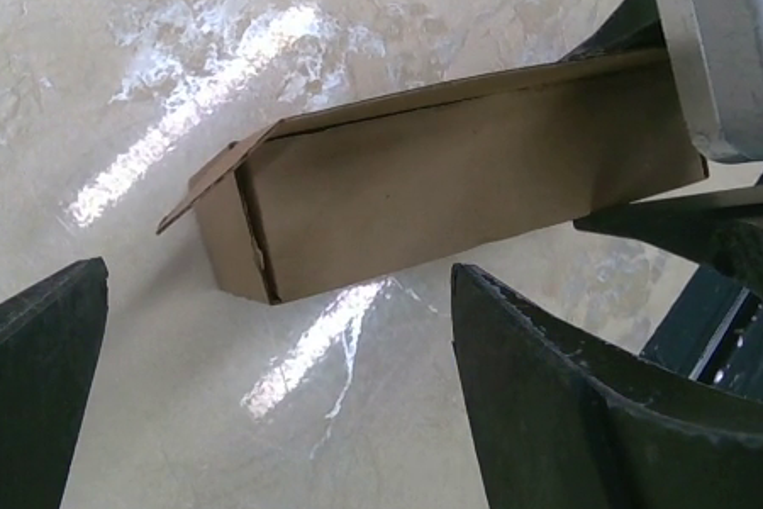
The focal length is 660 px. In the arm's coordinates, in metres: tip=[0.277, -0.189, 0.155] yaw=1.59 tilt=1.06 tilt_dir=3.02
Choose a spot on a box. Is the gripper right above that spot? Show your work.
Box: pixel (341, 195)
Going straight down, the gripper lands at: (217, 287)
Gap right in the image ~ 0.029 m
Gap up in the image ~ 0.026 m
Image right, in the arm's axes = (cos(yaw), sin(yaw)) = (cos(1.59), sin(1.59)) = (-0.019, 1.000)
Image up, in the arm's axes = (-sin(yaw), cos(yaw)) = (-1.000, -0.019)
Move = gap right * image right + gap up * image up = 0.029 * (-0.019, 1.000) + 0.026 * (-1.000, -0.019) = (-0.027, 0.029) m
Goal = tip + move = (0.277, -0.189) + (-0.027, 0.029) = (0.250, -0.160) m
Length of the move = sqrt((-0.027)**2 + 0.029**2) = 0.040 m
Lined up (within 0.02 m)? 0.040 >= 0.02, so no
